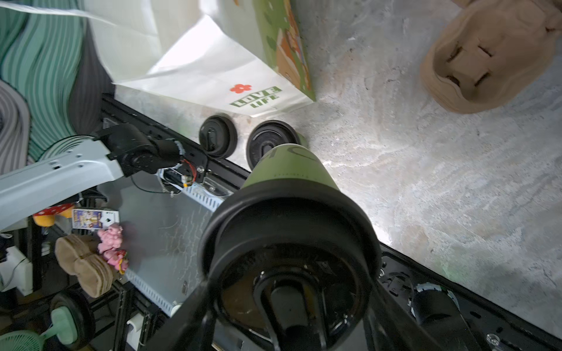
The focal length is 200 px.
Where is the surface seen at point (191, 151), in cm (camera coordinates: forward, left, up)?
(46.8, 22.4, 4.8)

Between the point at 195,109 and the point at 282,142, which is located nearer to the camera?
the point at 282,142

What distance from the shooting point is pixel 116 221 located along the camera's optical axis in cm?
60.4

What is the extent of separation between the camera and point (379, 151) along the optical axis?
345 mm

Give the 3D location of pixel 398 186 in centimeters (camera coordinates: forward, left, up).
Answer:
(34.2, -19.5, -2.1)

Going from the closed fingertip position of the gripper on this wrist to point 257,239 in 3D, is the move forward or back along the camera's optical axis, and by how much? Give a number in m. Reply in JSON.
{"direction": "back", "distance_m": 0.026}

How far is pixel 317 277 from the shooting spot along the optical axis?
0.255 feet

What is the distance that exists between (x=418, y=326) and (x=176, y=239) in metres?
0.588

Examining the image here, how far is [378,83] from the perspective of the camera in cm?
33.3

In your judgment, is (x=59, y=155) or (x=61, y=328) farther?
(x=61, y=328)

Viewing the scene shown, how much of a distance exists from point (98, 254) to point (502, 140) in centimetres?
99.1

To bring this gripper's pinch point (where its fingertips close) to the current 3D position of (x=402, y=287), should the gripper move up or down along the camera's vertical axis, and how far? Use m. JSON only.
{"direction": "down", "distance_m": 0.136}

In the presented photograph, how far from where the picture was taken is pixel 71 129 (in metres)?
0.541

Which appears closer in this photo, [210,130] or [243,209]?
[243,209]

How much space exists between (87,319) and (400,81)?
5.623 ft

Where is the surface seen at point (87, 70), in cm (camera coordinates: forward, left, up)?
(53.4, 54.0, 25.8)

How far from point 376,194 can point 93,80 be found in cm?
77.9

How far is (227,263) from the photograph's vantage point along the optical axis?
0.238 ft

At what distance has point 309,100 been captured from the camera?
34.8 cm

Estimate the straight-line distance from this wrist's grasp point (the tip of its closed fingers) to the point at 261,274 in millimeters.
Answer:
26

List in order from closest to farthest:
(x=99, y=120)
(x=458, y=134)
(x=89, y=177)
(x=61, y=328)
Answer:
(x=458, y=134) < (x=89, y=177) < (x=99, y=120) < (x=61, y=328)

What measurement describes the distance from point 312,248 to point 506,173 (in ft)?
1.269

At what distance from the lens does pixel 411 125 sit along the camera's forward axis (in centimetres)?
32.5

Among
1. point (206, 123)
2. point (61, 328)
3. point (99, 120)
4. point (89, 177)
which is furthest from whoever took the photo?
point (61, 328)

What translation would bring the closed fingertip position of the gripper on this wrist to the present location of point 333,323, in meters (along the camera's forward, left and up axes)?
(-0.009, -0.020, -0.010)

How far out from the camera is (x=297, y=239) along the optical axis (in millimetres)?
69

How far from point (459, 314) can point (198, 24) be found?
1.544ft
